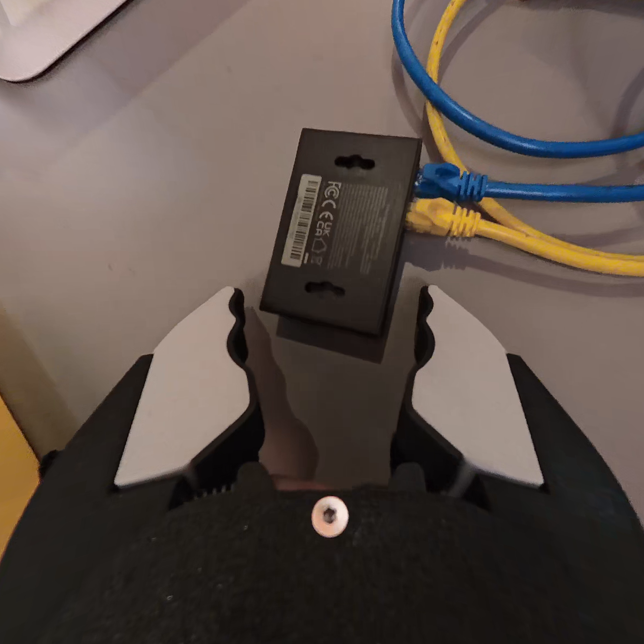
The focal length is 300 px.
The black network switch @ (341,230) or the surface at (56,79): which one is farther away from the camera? surface at (56,79)
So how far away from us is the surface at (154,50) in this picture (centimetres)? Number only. 18.8
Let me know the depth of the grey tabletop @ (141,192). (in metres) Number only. 0.176
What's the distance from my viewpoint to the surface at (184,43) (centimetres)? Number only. 18.5
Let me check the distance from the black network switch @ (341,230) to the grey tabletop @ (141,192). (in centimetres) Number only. 13.1
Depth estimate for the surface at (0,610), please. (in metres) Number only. 0.047
